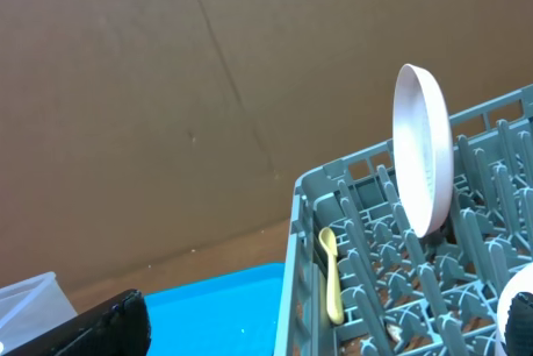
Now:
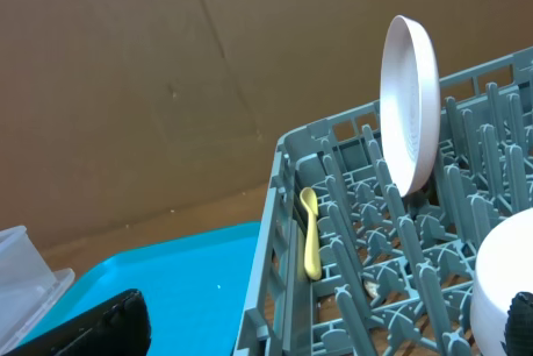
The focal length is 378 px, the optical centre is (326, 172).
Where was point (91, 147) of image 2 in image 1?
[115, 191]
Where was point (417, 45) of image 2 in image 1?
[426, 92]
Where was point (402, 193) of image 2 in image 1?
[420, 235]
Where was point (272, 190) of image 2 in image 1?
[293, 236]
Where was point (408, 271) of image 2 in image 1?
[429, 314]
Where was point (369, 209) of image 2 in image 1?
[388, 250]
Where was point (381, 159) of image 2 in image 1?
[398, 203]
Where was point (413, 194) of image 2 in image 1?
[431, 235]
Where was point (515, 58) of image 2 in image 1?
[523, 93]
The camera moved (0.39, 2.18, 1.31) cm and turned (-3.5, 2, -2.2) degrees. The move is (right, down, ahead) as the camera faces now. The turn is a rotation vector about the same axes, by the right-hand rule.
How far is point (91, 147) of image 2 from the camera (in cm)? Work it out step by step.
Same point in image 1: (115, 191)
Lens distortion: small
Corrected for the turn = (115, 191) rotated by (3.5, -2, 2.2) degrees = (97, 160)
Disparity in y = 160 - 147 = 13 px
Pixels from centre = 160 - 172 = -12 px
Depth = (focal length * move down - pixels from centre * move ahead) / disparity = (378 * 2.18 - (-12) * 1.31) / 13 = (824.04 - (-15.72)) / 13 = 839.76 / 13 = 64.6 cm
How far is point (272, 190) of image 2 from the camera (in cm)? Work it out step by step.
Same point in image 1: (293, 236)
Lens distortion: small
Corrected for the turn = (293, 236) rotated by (3.5, -2, 2.2) degrees = (278, 211)
Disparity in y = 211 - 190 = 21 px
Pixels from centre = 211 - 172 = 39 px
Depth = (focal length * move down - pixels from centre * move ahead) / disparity = (378 * 2.18 - 39 * 1.31) / 21 = (824.04 - 51.09) / 21 = 772.95 / 21 = 36.8 cm
